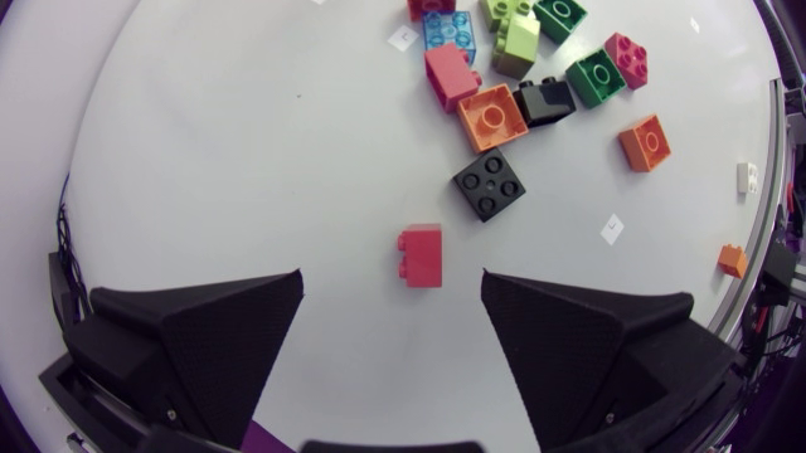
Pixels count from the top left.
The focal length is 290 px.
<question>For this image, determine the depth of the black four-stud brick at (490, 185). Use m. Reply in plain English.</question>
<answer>From where the picture was taken, the black four-stud brick at (490, 185) is about 0.153 m away.</answer>
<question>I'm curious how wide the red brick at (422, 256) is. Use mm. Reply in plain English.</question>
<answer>Width-wise, the red brick at (422, 256) comes in at 21 mm.</answer>
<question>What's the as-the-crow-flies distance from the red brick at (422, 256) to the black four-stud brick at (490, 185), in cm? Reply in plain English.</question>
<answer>The vector from the red brick at (422, 256) to the black four-stud brick at (490, 185) has a length of 5.5 cm.</answer>
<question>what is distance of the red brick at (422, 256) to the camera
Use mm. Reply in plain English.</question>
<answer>The depth of the red brick at (422, 256) is 148 mm.</answer>
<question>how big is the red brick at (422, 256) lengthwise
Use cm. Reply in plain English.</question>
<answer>From one end to the other, the red brick at (422, 256) is roughly 3.4 cm.</answer>
